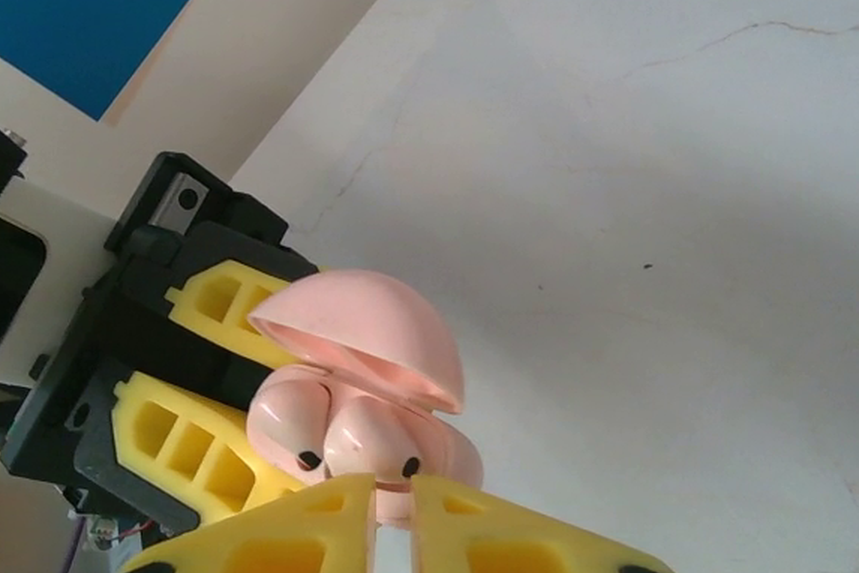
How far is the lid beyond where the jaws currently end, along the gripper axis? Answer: 1.6 cm.
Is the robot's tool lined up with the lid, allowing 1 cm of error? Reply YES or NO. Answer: NO
